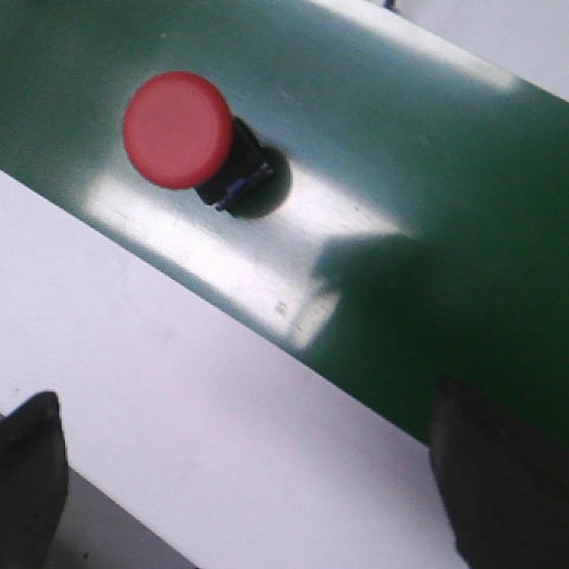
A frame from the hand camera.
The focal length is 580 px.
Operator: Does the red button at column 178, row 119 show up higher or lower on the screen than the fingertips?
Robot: The red button at column 178, row 119 is higher in the photo.
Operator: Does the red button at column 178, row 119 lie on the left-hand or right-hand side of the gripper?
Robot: left
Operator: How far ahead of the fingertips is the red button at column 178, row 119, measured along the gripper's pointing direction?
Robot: 9.2 centimeters in the pointing direction.
